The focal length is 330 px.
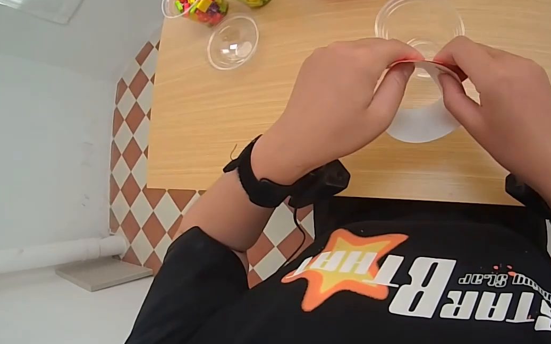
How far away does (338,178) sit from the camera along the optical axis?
0.951 ft

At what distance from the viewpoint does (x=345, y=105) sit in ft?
0.70

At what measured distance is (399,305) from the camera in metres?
0.21

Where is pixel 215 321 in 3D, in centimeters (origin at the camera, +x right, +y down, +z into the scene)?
(-4.6, 11.0, 22.3)

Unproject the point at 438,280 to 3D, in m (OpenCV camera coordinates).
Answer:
(0.126, 0.082, 0.221)

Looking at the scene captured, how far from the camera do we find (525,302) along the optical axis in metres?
0.17

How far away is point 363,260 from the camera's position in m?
0.25

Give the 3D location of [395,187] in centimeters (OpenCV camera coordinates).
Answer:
(15.2, 1.8, 39.6)

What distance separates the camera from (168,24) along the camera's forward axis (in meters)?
0.58

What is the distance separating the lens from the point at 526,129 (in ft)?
0.55

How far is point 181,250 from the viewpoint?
0.33 metres

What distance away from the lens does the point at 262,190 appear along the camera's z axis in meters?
0.27
